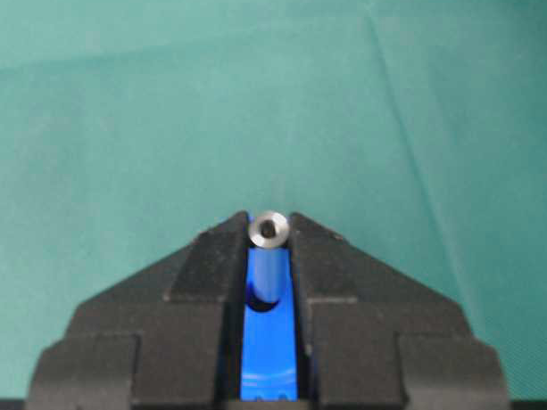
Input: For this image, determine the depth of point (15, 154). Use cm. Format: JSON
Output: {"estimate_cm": 28.7}
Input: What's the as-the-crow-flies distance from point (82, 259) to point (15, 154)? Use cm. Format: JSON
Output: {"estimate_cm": 7.0}
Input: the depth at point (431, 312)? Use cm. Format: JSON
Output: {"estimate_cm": 9.3}
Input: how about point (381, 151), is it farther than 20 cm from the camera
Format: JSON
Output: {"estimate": true}
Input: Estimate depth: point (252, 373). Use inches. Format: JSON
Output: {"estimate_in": 7.7}
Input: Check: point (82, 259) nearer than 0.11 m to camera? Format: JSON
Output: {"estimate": false}
